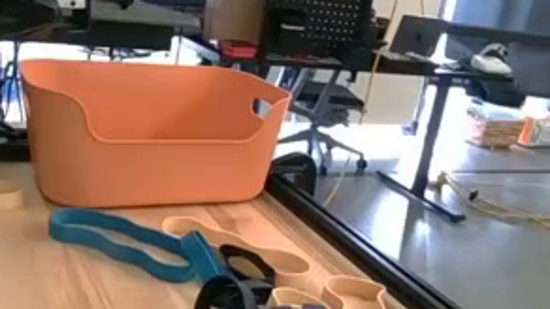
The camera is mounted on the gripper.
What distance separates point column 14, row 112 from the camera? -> Close to 0.783 meters.
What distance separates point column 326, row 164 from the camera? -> Close to 3.814 meters.
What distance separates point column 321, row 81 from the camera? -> Close to 3.779 meters.
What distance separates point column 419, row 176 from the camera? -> Close to 3.694 meters.
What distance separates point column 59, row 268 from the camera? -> Close to 0.473 meters.
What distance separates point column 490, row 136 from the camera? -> Close to 4.944 meters.
